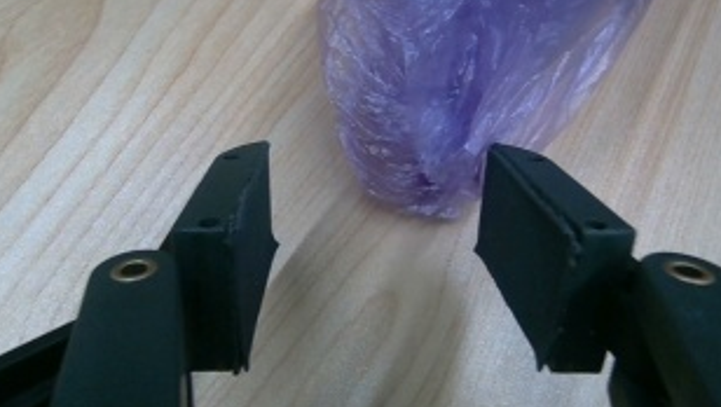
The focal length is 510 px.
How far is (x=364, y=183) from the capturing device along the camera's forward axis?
0.408 ft

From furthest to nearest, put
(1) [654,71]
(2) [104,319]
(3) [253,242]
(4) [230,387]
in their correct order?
(1) [654,71], (4) [230,387], (3) [253,242], (2) [104,319]

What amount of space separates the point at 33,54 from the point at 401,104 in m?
0.110

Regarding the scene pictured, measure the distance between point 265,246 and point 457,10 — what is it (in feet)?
0.195

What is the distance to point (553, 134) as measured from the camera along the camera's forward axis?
131 mm

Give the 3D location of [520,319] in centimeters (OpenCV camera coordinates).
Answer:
(2.7, 1.9, 8.7)

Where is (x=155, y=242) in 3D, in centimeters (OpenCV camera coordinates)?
(-4.8, 0.9, 11.7)

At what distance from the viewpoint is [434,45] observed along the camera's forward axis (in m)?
0.099

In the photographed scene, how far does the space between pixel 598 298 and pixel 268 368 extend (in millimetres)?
66

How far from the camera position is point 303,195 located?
126 mm

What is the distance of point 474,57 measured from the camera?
0.335 ft

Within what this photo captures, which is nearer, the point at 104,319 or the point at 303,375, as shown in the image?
the point at 104,319

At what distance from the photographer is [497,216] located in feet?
0.312

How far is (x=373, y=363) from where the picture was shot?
110mm

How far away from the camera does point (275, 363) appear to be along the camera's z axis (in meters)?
0.108

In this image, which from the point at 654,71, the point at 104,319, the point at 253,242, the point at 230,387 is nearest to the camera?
the point at 104,319

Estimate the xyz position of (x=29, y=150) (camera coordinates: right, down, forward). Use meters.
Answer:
(-0.084, -0.013, 0.124)

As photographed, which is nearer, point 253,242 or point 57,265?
point 253,242

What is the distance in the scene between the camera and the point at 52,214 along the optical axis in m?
0.118

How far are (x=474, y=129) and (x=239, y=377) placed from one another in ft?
0.231

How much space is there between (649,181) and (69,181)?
0.489ft

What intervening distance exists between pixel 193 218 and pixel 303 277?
47mm

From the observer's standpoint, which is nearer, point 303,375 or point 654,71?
point 303,375
